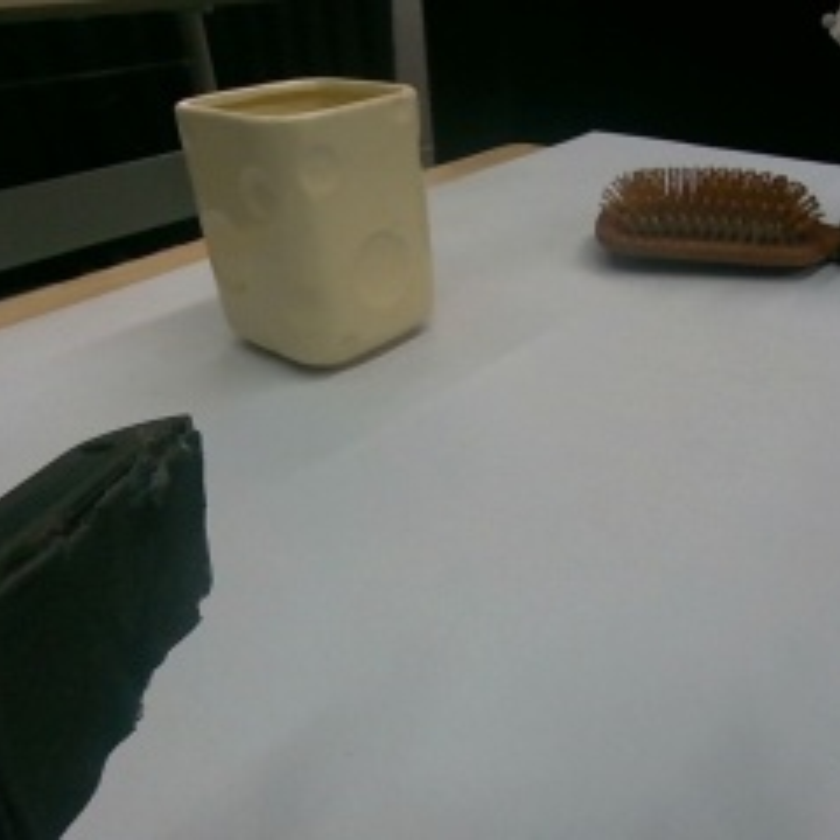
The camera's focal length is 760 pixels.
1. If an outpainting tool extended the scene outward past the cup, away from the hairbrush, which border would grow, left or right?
left
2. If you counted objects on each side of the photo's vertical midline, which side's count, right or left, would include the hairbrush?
right
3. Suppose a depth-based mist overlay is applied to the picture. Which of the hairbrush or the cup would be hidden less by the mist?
the cup
